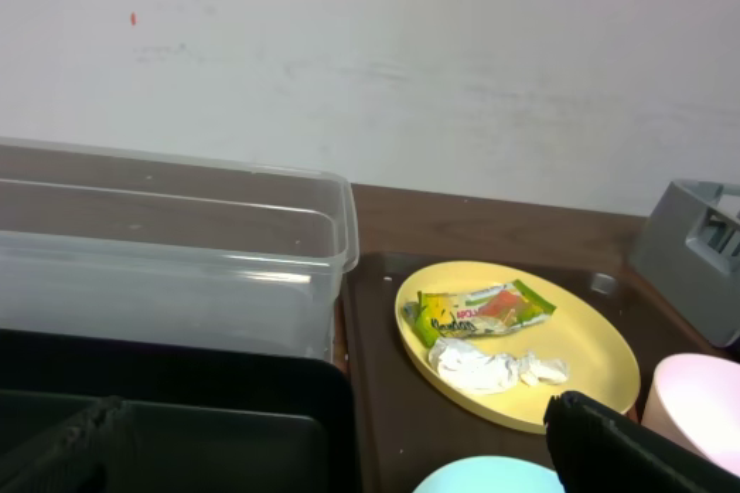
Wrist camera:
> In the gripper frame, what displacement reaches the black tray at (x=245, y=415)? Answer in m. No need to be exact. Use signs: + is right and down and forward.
[-0.06, 0.14, 0.14]
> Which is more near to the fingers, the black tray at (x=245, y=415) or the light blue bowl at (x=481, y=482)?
light blue bowl
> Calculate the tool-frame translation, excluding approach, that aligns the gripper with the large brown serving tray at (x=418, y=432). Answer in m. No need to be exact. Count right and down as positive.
[0.05, 0.15]
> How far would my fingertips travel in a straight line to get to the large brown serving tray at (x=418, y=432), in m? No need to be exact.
0.21
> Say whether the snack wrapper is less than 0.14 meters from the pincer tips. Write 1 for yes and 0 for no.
0
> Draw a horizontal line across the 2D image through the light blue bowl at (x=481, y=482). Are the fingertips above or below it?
above
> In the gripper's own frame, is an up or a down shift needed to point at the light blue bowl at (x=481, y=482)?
down
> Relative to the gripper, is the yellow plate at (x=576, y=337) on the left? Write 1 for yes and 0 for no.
0
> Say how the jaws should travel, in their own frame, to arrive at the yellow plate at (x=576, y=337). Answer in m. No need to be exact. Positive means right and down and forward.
[0.20, 0.16, 0.24]
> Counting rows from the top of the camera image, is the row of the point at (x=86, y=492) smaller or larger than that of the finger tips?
larger
